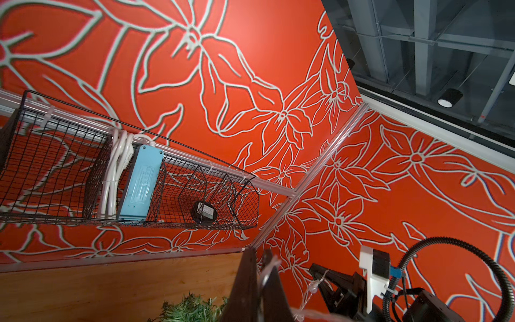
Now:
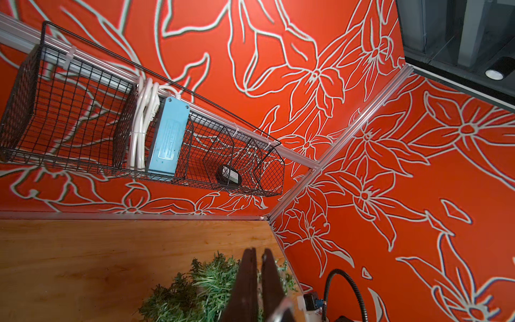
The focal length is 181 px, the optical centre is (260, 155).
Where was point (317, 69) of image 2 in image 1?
[284, 110]
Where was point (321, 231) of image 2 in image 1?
[301, 259]
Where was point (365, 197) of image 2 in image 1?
[339, 222]
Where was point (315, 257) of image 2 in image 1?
[296, 287]
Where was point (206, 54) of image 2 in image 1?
[180, 104]
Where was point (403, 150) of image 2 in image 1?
[368, 177]
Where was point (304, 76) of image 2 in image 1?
[272, 116]
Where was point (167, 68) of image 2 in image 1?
[142, 118]
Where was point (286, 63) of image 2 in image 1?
[255, 108]
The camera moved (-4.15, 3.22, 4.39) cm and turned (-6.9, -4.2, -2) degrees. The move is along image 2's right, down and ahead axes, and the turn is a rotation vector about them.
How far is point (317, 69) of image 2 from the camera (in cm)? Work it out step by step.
Match in image 1: (284, 110)
Lens distortion: small, but non-square pixels can throw off triangulation
Depth ~ 56.4 cm
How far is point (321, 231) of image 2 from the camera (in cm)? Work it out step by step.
Match in image 1: (301, 259)
Lens distortion: small, but non-square pixels can throw off triangulation
Depth ~ 86.5 cm
